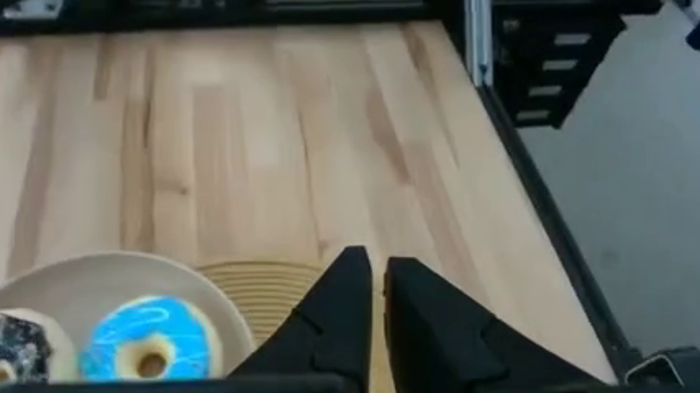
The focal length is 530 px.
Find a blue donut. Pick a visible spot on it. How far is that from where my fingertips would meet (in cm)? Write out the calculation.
Where the fingertips would meet: pixel (383, 273), depth: about 11.0 cm
Blue donut: pixel (156, 328), depth: about 30.6 cm
Ahead = object depth - fingertip depth = 30.6 - 11.0 = 19.6 cm
Right of the fingertips: about -11.3 cm
Down from the fingertips: about 6.6 cm
Distance = sqrt(ahead^2 + right^2 + down^2) = sqrt(19.6^2 + (-11.3)^2 + 6.6^2) = 23.6 cm
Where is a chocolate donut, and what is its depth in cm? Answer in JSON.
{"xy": [10, 346], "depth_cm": 27.6}
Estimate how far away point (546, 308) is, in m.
0.384
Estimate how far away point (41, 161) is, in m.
0.417
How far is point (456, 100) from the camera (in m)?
0.509
